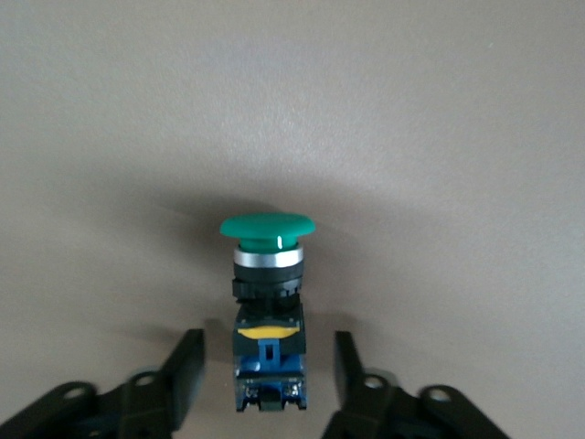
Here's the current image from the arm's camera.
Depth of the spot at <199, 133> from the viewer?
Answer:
159 mm.
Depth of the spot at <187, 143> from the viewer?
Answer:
159 mm.
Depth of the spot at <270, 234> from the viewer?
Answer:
139 mm.
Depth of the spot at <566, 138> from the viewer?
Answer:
164 mm.
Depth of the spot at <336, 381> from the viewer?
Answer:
143 mm.
